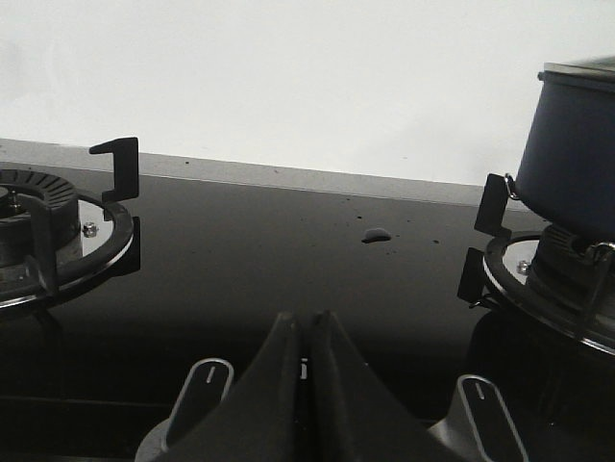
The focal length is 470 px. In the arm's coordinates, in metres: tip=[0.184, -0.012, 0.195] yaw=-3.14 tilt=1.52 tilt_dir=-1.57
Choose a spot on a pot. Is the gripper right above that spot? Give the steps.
Pot: pixel (572, 155)
Spot straight below the gripper: below the picture
Gap right in the picture ≈ 0.154 m
Gap up in the picture ≈ 0.173 m
Picture right, in the arm's axes = (cos(yaw), sin(yaw)) = (cos(-3.14), sin(-3.14)) = (-1.000, -0.002)
Picture up, in the arm's axes = (-sin(yaw), cos(yaw)) = (0.002, -1.000)
Move = gap right * picture right + gap up * picture up = 0.154 * (-1.000, -0.002) + 0.173 * (0.002, -1.000) = (-0.154, -0.173) m
Target = tip + move = (0.184, -0.012) + (-0.154, -0.173) = (0.030, -0.185) m
Distance to move = sqrt((-0.154)^2 + (-0.173)^2) = 0.232 m
Lined up (within 0.02 m)? 0.232 >= 0.02, so no
